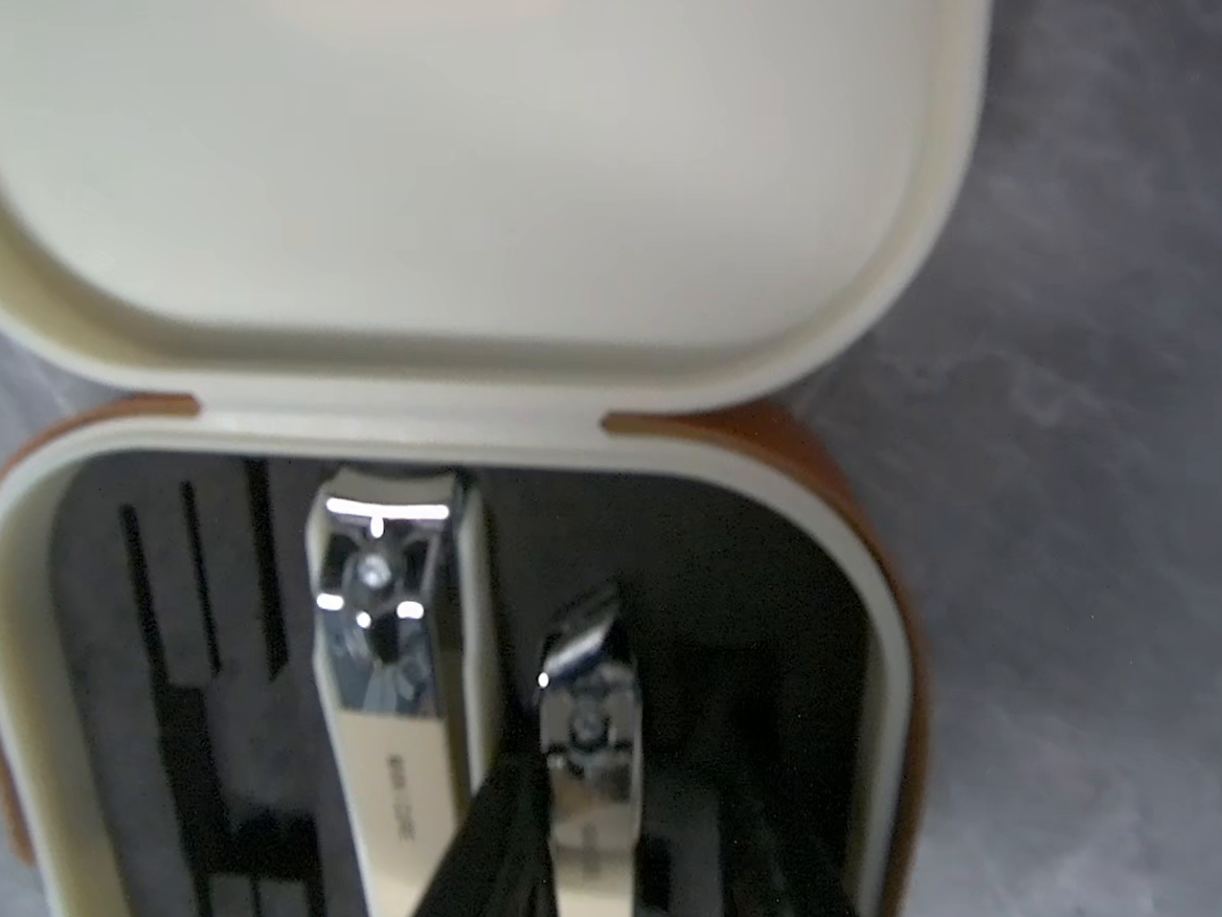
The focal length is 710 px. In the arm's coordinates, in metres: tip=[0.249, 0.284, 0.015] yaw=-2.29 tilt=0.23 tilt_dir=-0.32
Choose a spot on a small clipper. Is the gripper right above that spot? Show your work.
Small clipper: pixel (591, 759)
Where the gripper would land: (603, 768)
Gap right in the image ≈ -0.001 m
Gap up in the image ≈ 0.009 m
Image right, in the arm's axes = (cos(yaw), sin(yaw)) = (cos(-2.29), sin(-2.29)) = (-0.659, -0.752)
Image up, in the arm's axes = (-sin(yaw), cos(yaw)) = (0.752, -0.659)
Move = gap right · image right + gap up · image up = -0.001 · (-0.659, -0.752) + 0.009 · (0.752, -0.659) = (0.007, -0.005) m
Target = tip + move = (0.249, 0.284) + (0.007, -0.005) = (0.256, 0.279) m
Distance to move = √(0.007² + (-0.005)²) = 0.009 m
Lined up (within 0.02 m)? 0.009 < 0.02, so yes
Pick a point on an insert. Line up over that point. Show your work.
Insert: pixel (188, 618)
Where the gripper would land: (603, 768)
Gap right in the image ≈ -0.050 m
Gap up in the image ≈ 0.024 m
Image right, in the arm's axes = (cos(yaw), sin(yaw)) = (cos(-2.29), sin(-2.29)) = (-0.659, -0.752)
Image up, in the arm's axes = (-sin(yaw), cos(yaw)) = (0.752, -0.659)
Move = gap right · image right + gap up · image up = -0.050 · (-0.659, -0.752) + 0.024 · (0.752, -0.659) = (0.051, 0.022) m
Target = tip + move = (0.249, 0.284) + (0.051, 0.022) = (0.300, 0.306) m
Distance to move = √(0.051² + 0.022²) = 0.056 m
Lined up already (within 0.02 m)? 0.056 ≥ 0.02, so no
